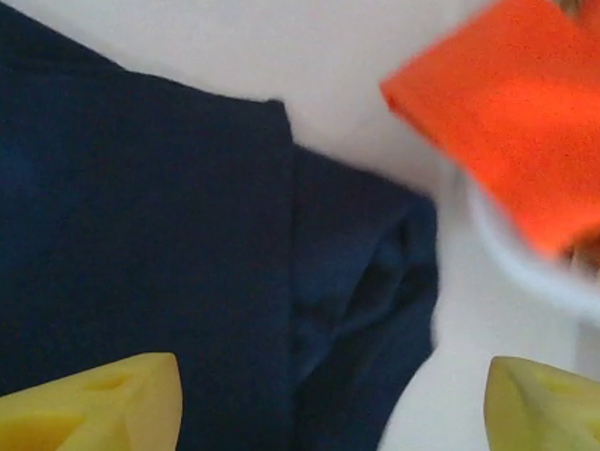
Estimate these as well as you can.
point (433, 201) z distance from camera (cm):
27
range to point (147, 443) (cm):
8
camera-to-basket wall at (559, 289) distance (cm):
20
